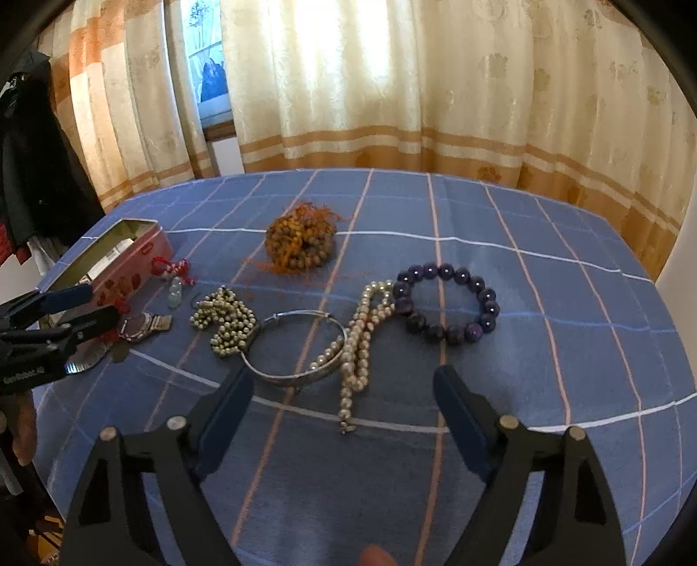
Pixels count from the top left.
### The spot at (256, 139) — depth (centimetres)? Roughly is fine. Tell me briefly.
The distance from the camera to the spot at (256, 139) is 69 centimetres.

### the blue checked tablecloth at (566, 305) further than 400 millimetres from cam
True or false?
false

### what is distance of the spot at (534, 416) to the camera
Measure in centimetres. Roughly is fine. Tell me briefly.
The spot at (534, 416) is at a depth of 12 centimetres.

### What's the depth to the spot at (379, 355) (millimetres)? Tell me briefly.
The spot at (379, 355) is at a depth of 166 millimetres.

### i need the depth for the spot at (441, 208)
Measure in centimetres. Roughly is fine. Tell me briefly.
In camera coordinates, the spot at (441, 208) has a depth of 30 centimetres.

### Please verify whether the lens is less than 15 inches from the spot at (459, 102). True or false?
false

